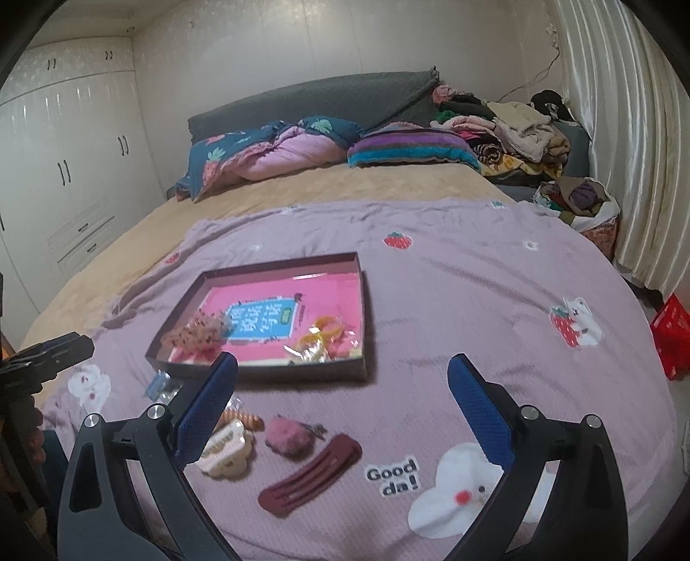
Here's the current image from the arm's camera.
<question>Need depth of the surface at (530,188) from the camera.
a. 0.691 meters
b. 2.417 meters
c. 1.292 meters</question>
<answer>c</answer>
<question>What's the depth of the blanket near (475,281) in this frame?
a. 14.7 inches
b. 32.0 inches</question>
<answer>a</answer>
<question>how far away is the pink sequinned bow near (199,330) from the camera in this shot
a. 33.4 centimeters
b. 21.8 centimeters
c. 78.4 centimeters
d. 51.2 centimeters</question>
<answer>a</answer>
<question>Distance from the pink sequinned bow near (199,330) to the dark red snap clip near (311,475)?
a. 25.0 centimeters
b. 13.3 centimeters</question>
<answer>a</answer>
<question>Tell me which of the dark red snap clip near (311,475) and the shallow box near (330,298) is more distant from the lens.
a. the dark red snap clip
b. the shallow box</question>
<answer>b</answer>
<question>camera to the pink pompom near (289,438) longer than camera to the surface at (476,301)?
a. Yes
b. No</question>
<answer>b</answer>
